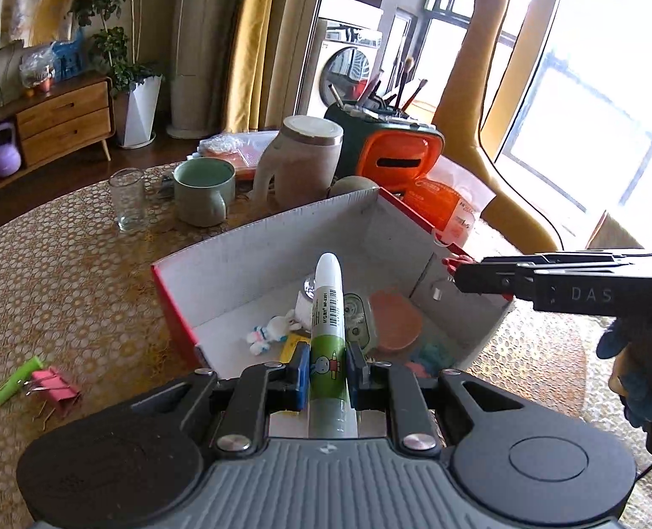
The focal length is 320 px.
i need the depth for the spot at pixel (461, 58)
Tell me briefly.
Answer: Close to 74.9 centimeters.
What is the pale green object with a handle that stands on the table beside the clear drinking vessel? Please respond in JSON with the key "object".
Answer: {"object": "mug"}
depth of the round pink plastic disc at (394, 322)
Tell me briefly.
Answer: Roughly 33.3 centimeters.
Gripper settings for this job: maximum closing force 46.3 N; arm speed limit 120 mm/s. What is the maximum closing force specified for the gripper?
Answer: 46.3 N
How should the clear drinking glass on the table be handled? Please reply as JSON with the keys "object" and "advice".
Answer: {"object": "clear drinking glass", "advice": "Grip it gently around its sides, keep it upright, and set it down softly, as glass may break."}
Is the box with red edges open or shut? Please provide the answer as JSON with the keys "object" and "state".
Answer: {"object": "box with red edges", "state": "open"}
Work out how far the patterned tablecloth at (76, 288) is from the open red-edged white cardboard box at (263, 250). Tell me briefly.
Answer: Straight line: 24.6 centimeters.
